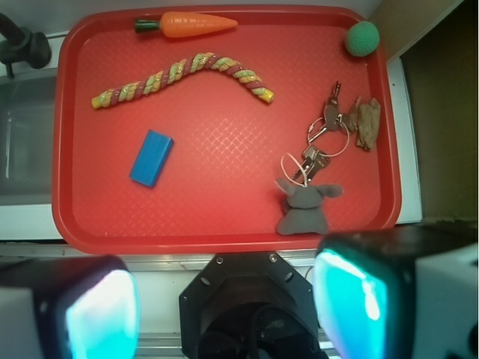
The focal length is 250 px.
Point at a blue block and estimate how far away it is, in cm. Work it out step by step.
Location: (157, 146)
Endpoints: (140, 183), (162, 134)
Apparent span = √((162 - 140)² + (183 - 134)²) = 54 px
True span ≈ 6.0 cm
Distance from the camera = focal length × true span / apparent span = 250 × 6.0 / 54 = 27.8 cm
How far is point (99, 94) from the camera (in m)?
0.29
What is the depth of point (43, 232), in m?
0.28
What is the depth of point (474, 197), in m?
0.23
